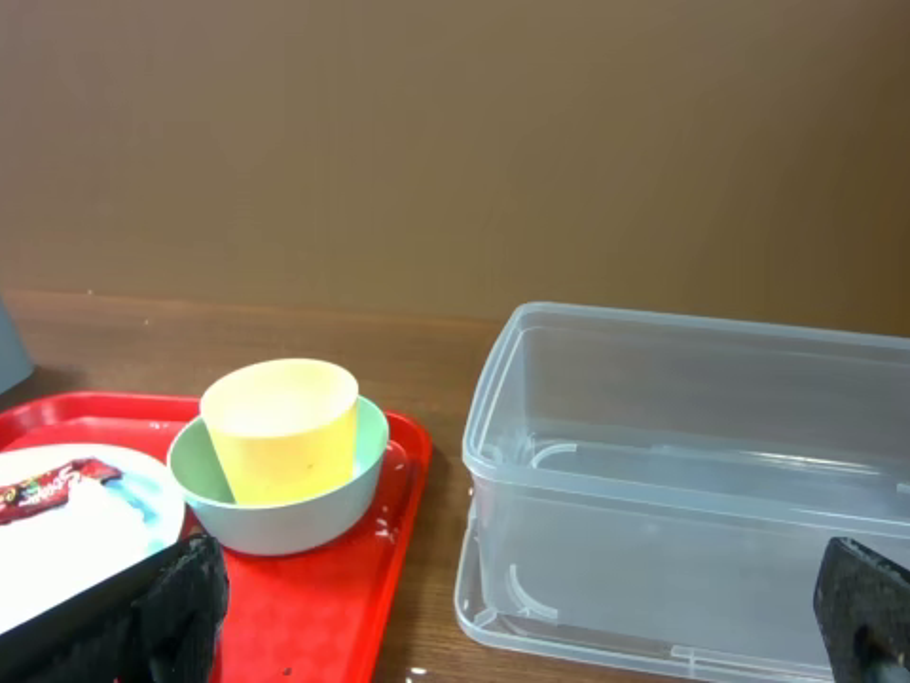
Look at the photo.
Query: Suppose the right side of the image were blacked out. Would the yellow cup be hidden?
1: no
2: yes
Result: 1: no
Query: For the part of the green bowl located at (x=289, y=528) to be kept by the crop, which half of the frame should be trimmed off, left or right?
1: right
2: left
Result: 1: right
